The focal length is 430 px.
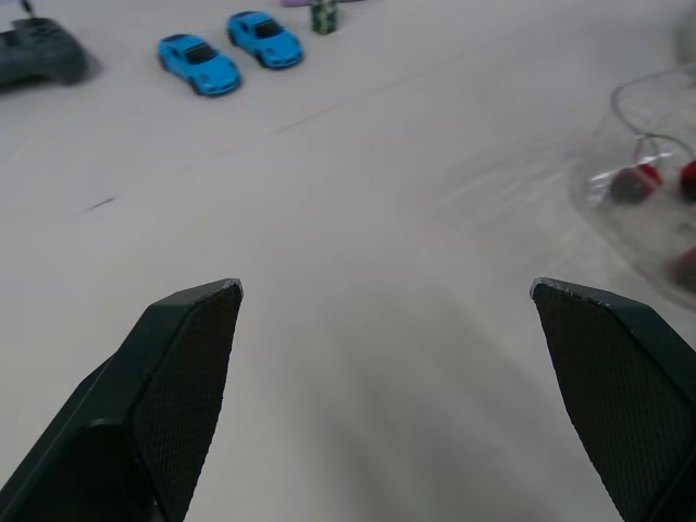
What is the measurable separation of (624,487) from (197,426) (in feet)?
0.23

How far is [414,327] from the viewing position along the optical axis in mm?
246

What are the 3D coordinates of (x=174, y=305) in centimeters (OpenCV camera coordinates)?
(-3.1, 0.8, 7.6)

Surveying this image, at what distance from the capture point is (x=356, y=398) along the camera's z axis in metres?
0.22

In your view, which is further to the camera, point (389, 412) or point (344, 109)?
point (344, 109)

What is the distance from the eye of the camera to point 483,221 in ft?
0.98

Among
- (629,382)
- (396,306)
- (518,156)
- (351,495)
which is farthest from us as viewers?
(518,156)

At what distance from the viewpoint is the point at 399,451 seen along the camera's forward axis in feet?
0.67

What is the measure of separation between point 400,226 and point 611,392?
226 millimetres

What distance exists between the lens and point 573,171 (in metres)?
0.33

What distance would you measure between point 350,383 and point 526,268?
0.454 ft

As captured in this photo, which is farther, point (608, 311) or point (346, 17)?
point (346, 17)

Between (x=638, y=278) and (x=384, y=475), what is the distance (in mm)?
204

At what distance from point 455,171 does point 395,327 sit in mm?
147

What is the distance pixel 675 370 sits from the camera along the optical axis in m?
0.06

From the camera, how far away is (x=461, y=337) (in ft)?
0.79

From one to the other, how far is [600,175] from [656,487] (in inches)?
12.68

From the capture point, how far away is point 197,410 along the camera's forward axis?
74mm

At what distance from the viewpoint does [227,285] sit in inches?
3.67

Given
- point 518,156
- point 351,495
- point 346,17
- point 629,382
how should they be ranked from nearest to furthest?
1. point 629,382
2. point 351,495
3. point 518,156
4. point 346,17

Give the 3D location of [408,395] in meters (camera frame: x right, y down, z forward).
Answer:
(0.031, 0.070, 0.221)

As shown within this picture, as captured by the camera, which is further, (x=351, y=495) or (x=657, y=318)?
(x=351, y=495)

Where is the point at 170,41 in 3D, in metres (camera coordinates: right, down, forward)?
(-0.168, -0.207, 0.403)
